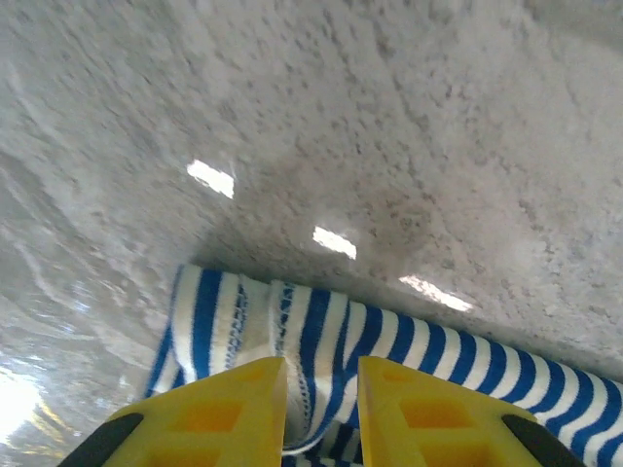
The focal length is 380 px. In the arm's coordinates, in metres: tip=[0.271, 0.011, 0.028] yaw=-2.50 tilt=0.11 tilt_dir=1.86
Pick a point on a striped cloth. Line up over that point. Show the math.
Striped cloth: at (230, 320)
Where the gripper would land: (321, 371)
Offset right in the image ≈ -0.022 m
Offset up in the image ≈ 0.013 m
Image right, in the arm's axes = (cos(yaw), sin(yaw)) = (cos(-2.50), sin(-2.50)) = (-0.801, -0.598)
Image up, in the arm's axes = (-sin(yaw), cos(yaw)) = (0.598, -0.801)
Move = offset right * image right + offset up * image up = -0.022 * (-0.801, -0.598) + 0.013 * (0.598, -0.801) = (0.025, 0.003) m
Target = tip + move = (0.271, 0.011) + (0.025, 0.003) = (0.296, 0.014) m
Length of the move = sqrt(0.025^2 + 0.003^2) = 0.025 m
Lined up before moving (within 0.02 m)? 0.025 >= 0.02, so no
